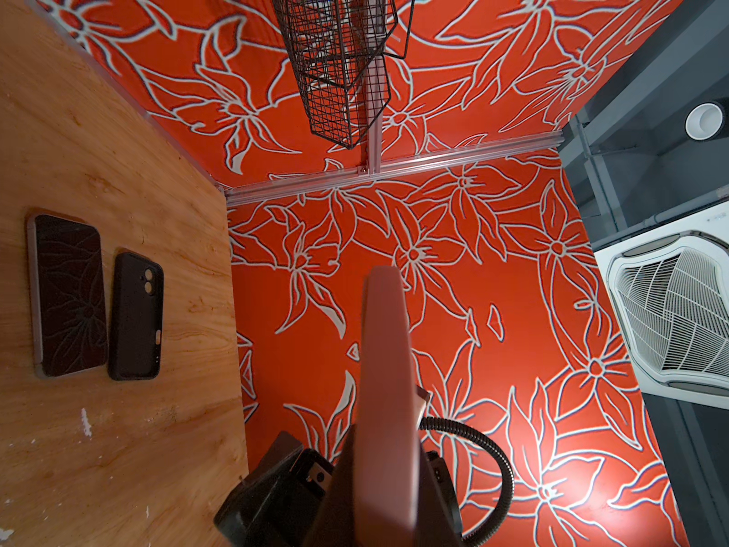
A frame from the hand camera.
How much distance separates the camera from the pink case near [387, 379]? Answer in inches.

I'd say 2.6 in.

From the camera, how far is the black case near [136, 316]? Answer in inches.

It's roughly 16.2 in from the lens.

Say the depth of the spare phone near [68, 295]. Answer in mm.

I'd say 321 mm.

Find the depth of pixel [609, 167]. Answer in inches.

95.1 in from the camera.

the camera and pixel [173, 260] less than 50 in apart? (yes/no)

yes

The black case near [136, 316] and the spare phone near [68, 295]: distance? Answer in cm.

My estimate is 9.6 cm.

